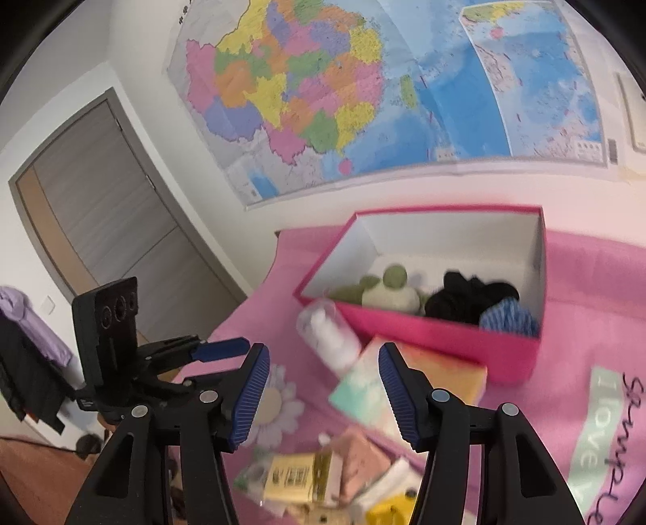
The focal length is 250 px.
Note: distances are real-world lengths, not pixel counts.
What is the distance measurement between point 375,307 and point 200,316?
141.1cm

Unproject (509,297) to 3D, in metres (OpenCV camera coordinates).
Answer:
(0.196, 0.014, 0.211)

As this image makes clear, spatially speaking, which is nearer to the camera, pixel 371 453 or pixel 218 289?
pixel 371 453

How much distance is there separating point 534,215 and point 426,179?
0.541 ft

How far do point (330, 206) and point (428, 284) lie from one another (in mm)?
279

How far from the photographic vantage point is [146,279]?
1.164 metres

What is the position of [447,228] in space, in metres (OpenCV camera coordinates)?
(0.168, -0.076, 0.305)

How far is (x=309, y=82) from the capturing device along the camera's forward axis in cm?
29.8

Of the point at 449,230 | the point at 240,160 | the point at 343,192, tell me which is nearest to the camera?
the point at 449,230

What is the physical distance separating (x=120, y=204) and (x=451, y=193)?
153.0 cm

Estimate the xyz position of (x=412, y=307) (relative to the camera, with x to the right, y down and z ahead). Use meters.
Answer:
(0.099, 0.027, 0.270)

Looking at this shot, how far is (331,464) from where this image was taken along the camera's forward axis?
0.183 m

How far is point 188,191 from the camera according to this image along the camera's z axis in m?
1.150

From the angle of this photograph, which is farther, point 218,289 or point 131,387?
point 218,289

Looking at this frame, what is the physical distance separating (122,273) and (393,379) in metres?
1.525

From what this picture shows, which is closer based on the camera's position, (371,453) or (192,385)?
(192,385)

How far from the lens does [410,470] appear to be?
0.168 metres

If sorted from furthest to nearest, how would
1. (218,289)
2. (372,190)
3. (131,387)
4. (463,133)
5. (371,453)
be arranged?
(218,289), (372,190), (463,133), (371,453), (131,387)

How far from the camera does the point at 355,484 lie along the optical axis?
0.172 meters

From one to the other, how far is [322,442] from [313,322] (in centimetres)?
13.8

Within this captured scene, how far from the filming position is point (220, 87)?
412 millimetres

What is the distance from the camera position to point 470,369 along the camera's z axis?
17.7cm

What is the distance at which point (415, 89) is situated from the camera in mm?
221
